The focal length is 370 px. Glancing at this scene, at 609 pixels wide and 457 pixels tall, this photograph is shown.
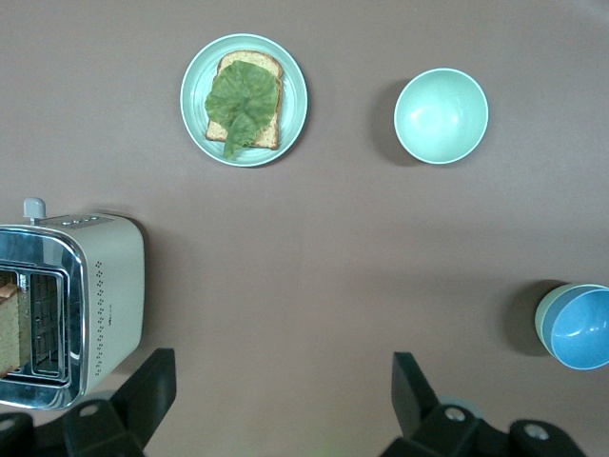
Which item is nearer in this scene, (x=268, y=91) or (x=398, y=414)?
(x=398, y=414)

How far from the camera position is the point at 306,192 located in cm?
61.3

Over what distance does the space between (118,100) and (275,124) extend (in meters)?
0.27

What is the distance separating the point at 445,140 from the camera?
57.6cm

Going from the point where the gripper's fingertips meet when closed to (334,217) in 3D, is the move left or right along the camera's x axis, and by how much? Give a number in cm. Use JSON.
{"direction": "right", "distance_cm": 5.5}

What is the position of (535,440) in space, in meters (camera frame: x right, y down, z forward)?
(0.057, 0.052, 0.092)

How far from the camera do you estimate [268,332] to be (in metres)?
0.65

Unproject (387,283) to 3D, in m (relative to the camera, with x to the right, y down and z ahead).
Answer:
(0.136, 0.086, 0.628)

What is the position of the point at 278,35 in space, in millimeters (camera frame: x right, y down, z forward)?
(-46, -310, 577)

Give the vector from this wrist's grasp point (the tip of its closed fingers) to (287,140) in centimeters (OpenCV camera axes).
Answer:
(-2.1, -20.8, 42.0)

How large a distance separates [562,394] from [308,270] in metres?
0.50

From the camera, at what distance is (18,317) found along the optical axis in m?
0.47

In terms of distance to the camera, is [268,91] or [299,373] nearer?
[268,91]

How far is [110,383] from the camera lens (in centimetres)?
68.2

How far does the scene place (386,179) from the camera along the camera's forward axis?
60.3 cm

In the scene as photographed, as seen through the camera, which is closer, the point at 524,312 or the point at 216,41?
the point at 216,41

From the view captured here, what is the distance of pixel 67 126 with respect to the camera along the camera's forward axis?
613 millimetres

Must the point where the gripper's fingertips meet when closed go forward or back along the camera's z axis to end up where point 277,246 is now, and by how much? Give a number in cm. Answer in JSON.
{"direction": "forward", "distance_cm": 46.4}

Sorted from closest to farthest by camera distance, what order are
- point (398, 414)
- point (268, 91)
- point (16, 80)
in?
point (398, 414) < point (268, 91) < point (16, 80)

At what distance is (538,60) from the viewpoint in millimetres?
565

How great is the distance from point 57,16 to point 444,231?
2.353 feet

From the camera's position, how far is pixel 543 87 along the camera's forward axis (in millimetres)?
570

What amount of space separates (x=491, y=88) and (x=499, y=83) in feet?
0.04

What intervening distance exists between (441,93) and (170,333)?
0.61m

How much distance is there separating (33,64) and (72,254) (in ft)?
1.21

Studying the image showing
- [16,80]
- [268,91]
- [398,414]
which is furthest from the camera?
[16,80]

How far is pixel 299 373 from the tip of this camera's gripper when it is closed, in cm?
53.1
